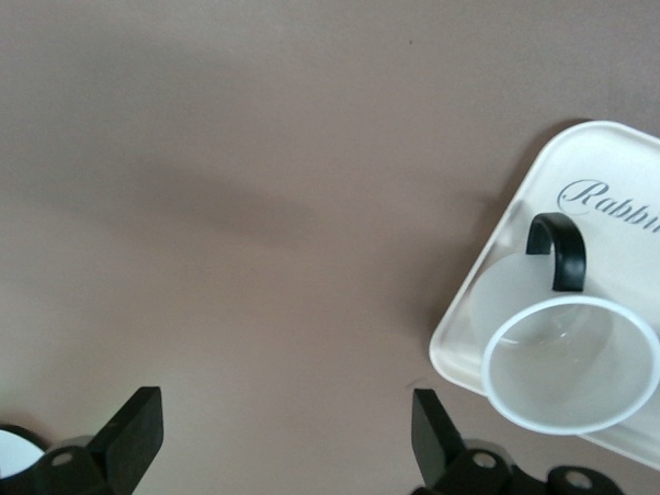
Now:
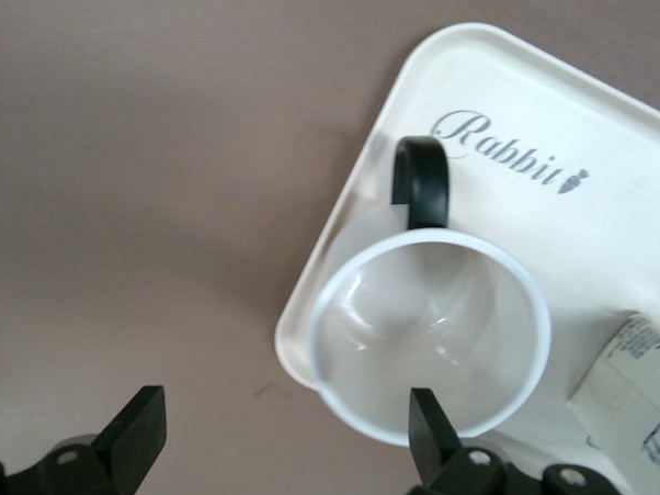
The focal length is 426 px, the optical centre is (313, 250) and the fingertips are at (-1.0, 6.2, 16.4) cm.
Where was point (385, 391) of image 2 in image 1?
[528, 392]
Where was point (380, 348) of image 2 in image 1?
[515, 357]
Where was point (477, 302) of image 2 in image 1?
[593, 324]
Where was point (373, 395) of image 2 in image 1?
[521, 396]
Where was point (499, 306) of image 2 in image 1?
[615, 334]
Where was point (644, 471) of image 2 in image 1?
out of view
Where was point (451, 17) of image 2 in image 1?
[583, 110]
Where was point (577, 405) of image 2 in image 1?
out of view
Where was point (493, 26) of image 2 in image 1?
[621, 124]
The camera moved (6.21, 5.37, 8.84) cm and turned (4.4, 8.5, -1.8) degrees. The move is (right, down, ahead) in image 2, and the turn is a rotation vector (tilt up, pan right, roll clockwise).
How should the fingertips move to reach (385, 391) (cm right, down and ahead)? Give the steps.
In image 1: (528, 392)
Lens distortion: small
Corrected for the turn = (528, 392) rotated by (-4.4, -8.5, 1.8) degrees = (454, 425)
Shift in x = 454 - 385 = 69 px
Pixels from centre = 454 - 313 = 141 px
Depth = (focal length × move right - pixels from centre × move ahead) / shift = (426 × 6.21 - 141 × 8.84) / 69 = (2645.46 - 1246.44) / 69 = 1399.02 / 69 = 20.3 cm
Right of the camera = (x - centre x) × depth / focal length = (385 - 313) × 20.3 / 426 = 3.4 cm
Down from the camera = (y - centre y) × depth / focal length = (391 - 250) × 20.3 / 426 = 6.7 cm
From the fingertips = (right, down, depth) - fingertips = (3.4, 6.7, 20.3) - (-1.0, 6.2, 16.4) = (4.4, 0.5, 3.9) cm
Between the fingers? no
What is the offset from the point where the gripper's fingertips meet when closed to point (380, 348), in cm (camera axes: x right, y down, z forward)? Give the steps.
In image 1: (515, 357)
Lens distortion: small
Corrected for the turn = (515, 357) rotated by (-4.4, -8.5, 1.8) degrees = (442, 391)
Shift in x = 442 - 380 = 62 px
Pixels from centre = 442 - 313 = 129 px
Depth = (focal length × move right - pixels from centre × move ahead) / shift = (426 × 6.21 - 129 × 8.84) / 62 = (2645.46 - 1140.36) / 62 = 1505.1 / 62 = 24.3 cm
Right of the camera = (x - centre x) × depth / focal length = (380 - 313) × 24.3 / 426 = 3.8 cm
Down from the camera = (y - centre y) × depth / focal length = (348 - 250) × 24.3 / 426 = 5.6 cm
From the fingertips = (right, down, depth) - fingertips = (3.8, 5.6, 24.3) - (-1.0, 6.2, 16.4) = (4.8, -0.6, 7.9) cm
Between the fingers? no
